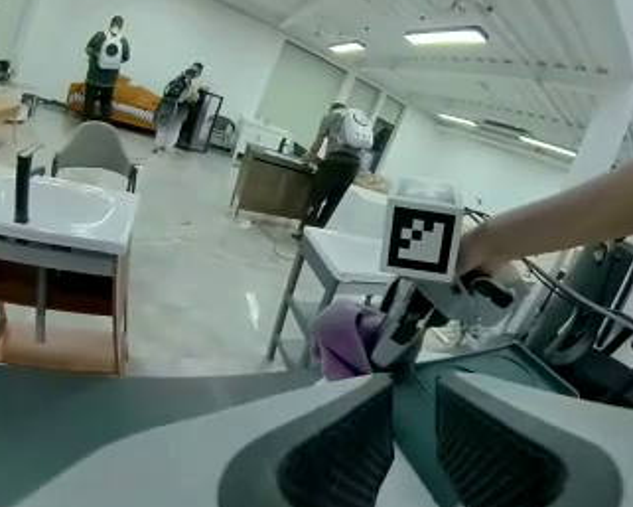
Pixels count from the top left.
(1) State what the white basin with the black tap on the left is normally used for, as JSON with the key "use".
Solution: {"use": "washing hands or other things with water"}
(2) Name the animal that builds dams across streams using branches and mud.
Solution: Beavers build dams across streams using branches and mud.
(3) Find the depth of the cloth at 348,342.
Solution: Somewhere near 30 cm.
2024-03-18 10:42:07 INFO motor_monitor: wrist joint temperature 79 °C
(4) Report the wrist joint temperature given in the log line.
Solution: 79 °C
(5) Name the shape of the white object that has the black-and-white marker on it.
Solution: A cube
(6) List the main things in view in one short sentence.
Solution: There are people with backpacks, a sink, a chair, desks, a purple cloth, a tray and ceiling lights.
